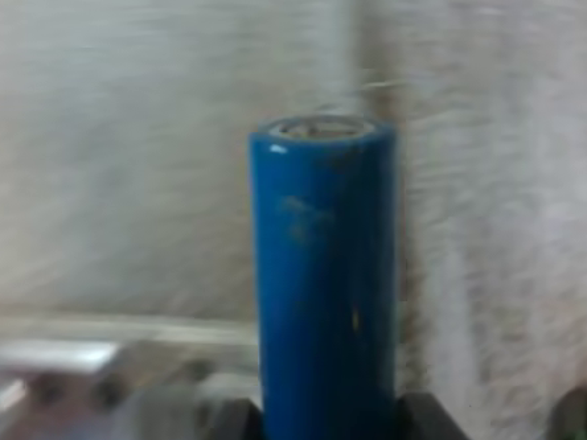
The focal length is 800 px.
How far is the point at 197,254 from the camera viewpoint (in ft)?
0.955

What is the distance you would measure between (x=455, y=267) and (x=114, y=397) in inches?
4.52

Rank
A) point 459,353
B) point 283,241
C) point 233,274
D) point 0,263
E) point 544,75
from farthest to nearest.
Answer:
1. point 0,263
2. point 233,274
3. point 459,353
4. point 544,75
5. point 283,241

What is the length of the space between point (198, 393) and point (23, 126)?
12.2 centimetres

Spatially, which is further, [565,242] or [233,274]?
[233,274]

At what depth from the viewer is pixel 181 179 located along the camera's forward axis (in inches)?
11.37

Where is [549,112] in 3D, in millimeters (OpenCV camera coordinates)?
(78, -33, 246)

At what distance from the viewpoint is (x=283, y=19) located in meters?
0.267

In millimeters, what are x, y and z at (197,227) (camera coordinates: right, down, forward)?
(-34, 3, 290)

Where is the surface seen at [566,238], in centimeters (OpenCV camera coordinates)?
(8.5, 0.6, 25.1)

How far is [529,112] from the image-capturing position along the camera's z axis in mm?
248

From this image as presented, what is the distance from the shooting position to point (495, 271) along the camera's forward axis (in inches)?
10.22

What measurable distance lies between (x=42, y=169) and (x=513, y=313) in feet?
0.586

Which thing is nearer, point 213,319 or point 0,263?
point 213,319

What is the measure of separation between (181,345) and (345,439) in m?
0.193

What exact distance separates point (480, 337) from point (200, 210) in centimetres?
10.6

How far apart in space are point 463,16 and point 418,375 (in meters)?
0.118

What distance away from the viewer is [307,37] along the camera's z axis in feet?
0.872

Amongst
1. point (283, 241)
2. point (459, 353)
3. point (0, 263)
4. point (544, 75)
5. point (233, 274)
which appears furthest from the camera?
point (0, 263)

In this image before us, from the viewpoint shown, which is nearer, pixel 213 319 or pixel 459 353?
pixel 459 353

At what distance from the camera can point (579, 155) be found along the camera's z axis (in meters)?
0.246

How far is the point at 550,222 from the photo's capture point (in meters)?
0.252

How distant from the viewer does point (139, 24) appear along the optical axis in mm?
284
